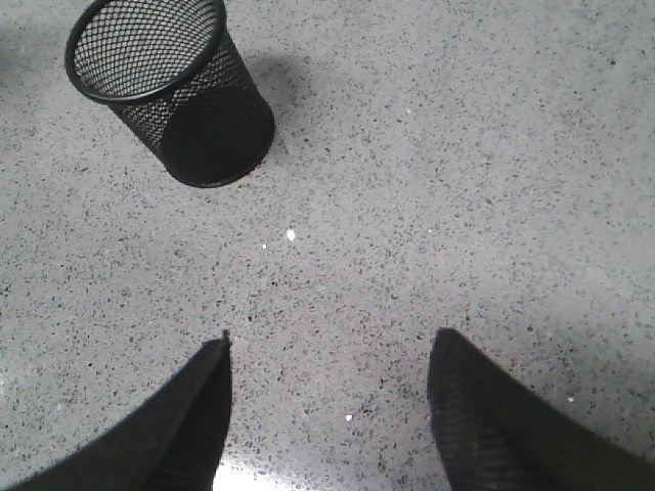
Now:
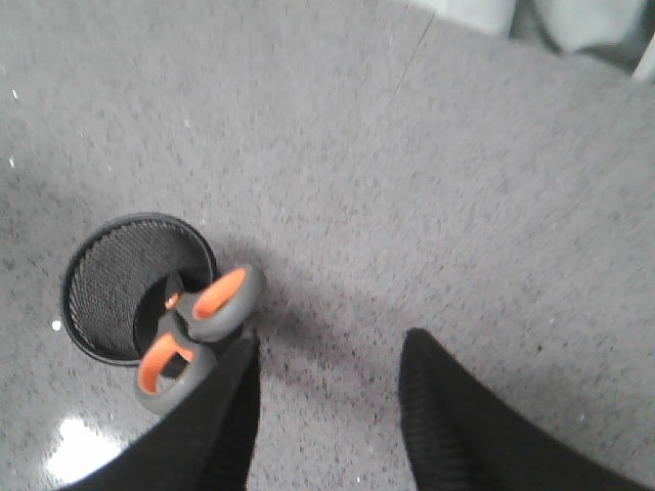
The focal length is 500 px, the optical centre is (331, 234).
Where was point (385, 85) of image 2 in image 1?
out of view
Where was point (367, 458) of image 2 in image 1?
[435, 211]
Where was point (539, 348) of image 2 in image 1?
[611, 62]
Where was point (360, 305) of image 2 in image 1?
[396, 77]
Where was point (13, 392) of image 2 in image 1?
[52, 237]
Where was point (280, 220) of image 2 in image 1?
[294, 26]
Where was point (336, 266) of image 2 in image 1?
[361, 50]
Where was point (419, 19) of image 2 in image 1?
out of view
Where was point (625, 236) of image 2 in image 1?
out of view
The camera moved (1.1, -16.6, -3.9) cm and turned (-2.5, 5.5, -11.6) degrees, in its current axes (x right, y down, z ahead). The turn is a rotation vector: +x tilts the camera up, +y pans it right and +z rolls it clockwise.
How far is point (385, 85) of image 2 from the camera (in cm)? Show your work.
In image 1: out of view, so can't triangulate
Depth by eye ≈ 44.9 cm
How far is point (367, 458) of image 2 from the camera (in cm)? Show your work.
In image 1: (435, 211)
Lens distortion: small
Without the rotation = (435, 211) rotated by (2.5, -5.5, 11.6) degrees = (391, 206)
Shift in y = 206 - 458 = -252 px
Pixels from centre = 206 - 234 = -28 px
Depth = (focal length · move down - pixels from centre · move ahead) / shift = (500 · (-16.6) - (-28) · (-3.9)) / (-252) = (-8300 - 109.2) / (-252) = -8409.2 / (-252) = 33.4 cm
